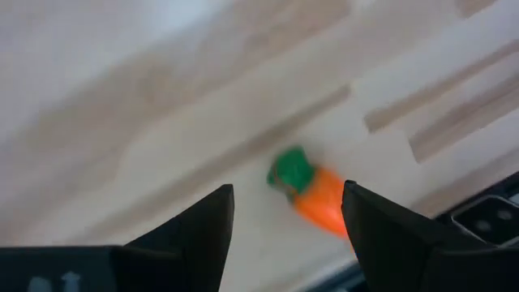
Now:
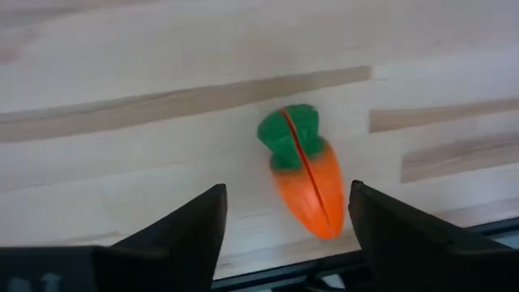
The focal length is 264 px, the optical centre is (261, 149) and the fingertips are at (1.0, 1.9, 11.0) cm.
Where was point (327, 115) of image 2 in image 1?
[328, 135]
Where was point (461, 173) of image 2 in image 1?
[468, 136]
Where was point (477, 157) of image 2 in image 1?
[477, 117]
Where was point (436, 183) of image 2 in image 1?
[448, 153]
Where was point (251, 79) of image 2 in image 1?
[257, 133]
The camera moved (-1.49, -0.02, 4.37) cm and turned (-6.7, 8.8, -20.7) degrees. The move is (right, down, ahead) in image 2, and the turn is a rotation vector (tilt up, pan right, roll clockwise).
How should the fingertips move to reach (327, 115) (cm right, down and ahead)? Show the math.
Match in image 1: (328, 135)
Lens distortion: small
Corrected for the turn = (328, 135) rotated by (6.7, -8.8, 20.7) degrees = (293, 122)
Disparity in x = 293 - 327 = -34 px
Pixels from centre = 293 - 261 = 32 px
Depth = (focal length × move right - pixels from centre × move ahead) / disparity = (264 × (-1.49) - 32 × 4.37) / (-34) = (-393.36 - 139.84) / (-34) = -533.2 / (-34) = 15.7 cm
Right of the camera = (x - centre x) × depth / focal length = (327 - 261) × 15.7 / 264 = 3.9 cm
Down from the camera = (y - centre y) × depth / focal length = (115 - 149) × 15.7 / 264 = -2.0 cm
From the fingertips = (right, down, depth) - fingertips = (3.9, -2.0, 15.7) - (1.0, 1.9, 11.0) = (2.9, -3.9, 4.7) cm
Between the fingers? no
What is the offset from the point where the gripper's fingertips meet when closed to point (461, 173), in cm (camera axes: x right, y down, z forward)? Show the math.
Match in image 1: (468, 136)
Lens distortion: small
Corrected for the turn = (468, 136) rotated by (6.7, -8.8, 20.7) degrees = (407, 168)
Disparity in x = 407 - 461 = -54 px
Pixels from centre = 407 - 261 = 146 px
Depth = (focal length × move right - pixels from centre × move ahead) / disparity = (264 × (-1.49) - 146 × 4.37) / (-54) = (-393.36 - 638.02) / (-54) = -1031.38 / (-54) = 19.1 cm
Right of the camera ≈ 14.7 cm
Down from the camera ≈ 1.8 cm
From the fingertips = (right, down, depth) - fingertips = (14.7, 1.8, 19.1) - (1.0, 1.9, 11.0) = (13.7, -0.1, 8.1) cm
Between the fingers? no
